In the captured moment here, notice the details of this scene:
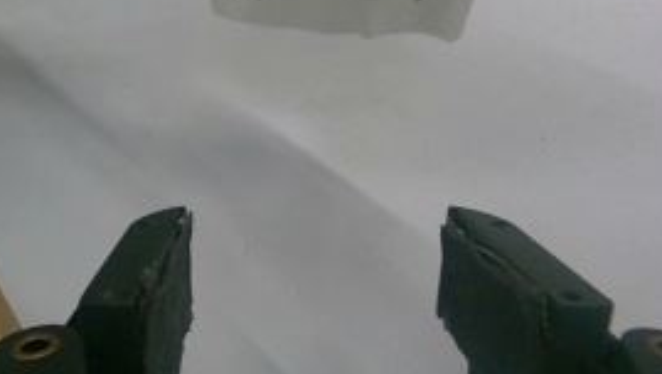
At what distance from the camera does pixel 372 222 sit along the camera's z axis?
19.6cm

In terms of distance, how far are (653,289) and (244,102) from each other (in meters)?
0.173

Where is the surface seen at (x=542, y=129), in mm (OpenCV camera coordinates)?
(94, -26, 254)

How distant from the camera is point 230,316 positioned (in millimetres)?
158

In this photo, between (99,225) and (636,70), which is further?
(636,70)

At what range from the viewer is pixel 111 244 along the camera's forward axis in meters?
0.173

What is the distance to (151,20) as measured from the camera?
0.295 m

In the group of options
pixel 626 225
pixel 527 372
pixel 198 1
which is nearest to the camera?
pixel 527 372

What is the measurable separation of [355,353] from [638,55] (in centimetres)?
26.2

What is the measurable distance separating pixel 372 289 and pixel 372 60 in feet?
0.494

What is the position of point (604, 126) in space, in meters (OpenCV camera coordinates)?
(0.123, -0.027, 0.261)

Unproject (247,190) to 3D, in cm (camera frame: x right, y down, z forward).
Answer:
(-3.2, 0.1, 20.1)

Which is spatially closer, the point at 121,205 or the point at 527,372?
the point at 527,372

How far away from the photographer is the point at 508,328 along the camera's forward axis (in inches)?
3.02

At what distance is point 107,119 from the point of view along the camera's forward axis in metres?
0.224

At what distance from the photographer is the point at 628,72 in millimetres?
305

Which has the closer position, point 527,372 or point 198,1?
point 527,372

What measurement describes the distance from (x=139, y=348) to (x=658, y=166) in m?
0.239

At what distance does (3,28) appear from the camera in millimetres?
274

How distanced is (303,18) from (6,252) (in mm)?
121

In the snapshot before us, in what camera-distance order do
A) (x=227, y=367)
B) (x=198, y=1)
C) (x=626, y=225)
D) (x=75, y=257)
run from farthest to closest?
(x=198, y=1) → (x=626, y=225) → (x=75, y=257) → (x=227, y=367)

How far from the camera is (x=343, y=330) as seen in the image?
0.160 m
